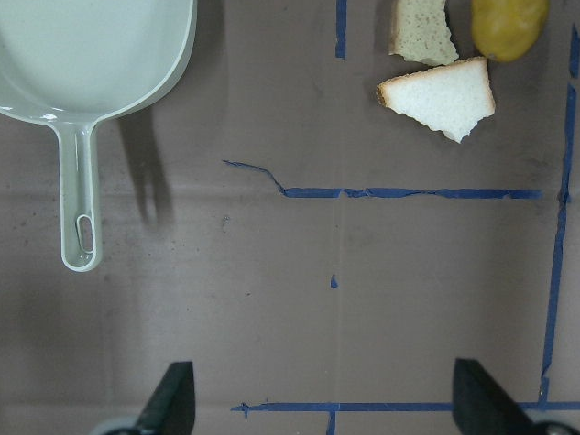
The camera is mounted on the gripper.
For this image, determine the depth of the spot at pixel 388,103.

Approx. 417 millimetres.

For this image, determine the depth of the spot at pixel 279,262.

Approx. 453 millimetres.

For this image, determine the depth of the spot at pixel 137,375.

Approx. 469 millimetres.

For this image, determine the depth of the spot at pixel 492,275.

Approx. 457 millimetres.

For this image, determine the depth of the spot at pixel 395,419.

Approx. 479 millimetres.

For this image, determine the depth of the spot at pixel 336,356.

Approx. 468 millimetres.

